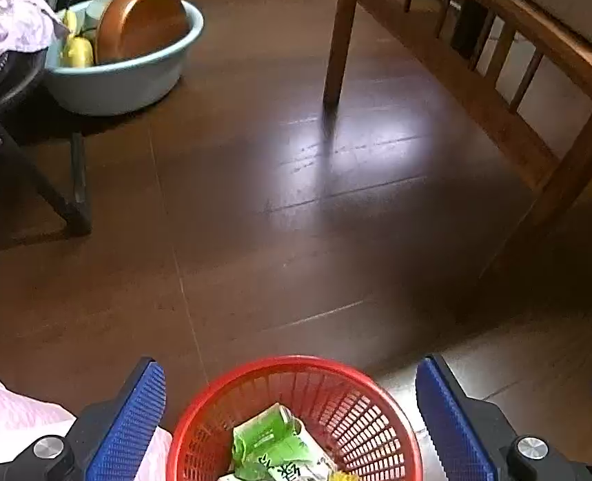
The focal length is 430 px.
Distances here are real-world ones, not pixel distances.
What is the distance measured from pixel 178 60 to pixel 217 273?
1.482ft

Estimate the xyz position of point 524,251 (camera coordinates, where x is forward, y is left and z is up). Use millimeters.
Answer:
(430, -256, -11)

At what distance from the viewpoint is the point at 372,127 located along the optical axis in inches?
32.48

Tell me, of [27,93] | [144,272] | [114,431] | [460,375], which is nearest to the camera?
[114,431]

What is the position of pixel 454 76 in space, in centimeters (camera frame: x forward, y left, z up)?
(46.2, -19.1, 19.9)

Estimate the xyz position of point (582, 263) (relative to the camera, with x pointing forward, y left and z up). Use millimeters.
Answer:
(659, -530, -39)

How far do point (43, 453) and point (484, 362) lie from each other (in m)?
0.588

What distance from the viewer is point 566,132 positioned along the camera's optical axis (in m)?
0.929

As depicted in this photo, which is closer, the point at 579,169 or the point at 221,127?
the point at 579,169

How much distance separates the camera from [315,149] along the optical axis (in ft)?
2.536

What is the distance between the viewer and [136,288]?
582 mm

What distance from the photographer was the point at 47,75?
0.655m

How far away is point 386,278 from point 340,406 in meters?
0.273

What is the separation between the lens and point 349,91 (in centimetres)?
89.5

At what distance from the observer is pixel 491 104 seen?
0.419 m

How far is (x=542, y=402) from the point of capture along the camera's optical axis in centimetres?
50.9

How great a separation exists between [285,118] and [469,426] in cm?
79.4

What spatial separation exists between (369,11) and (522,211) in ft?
1.494

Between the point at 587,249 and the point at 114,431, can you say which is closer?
the point at 114,431

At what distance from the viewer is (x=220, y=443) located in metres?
0.384

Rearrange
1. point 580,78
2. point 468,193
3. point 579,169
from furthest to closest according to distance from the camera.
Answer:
point 468,193 > point 579,169 > point 580,78

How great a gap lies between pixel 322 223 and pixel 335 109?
0.305m

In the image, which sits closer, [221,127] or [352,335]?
[352,335]
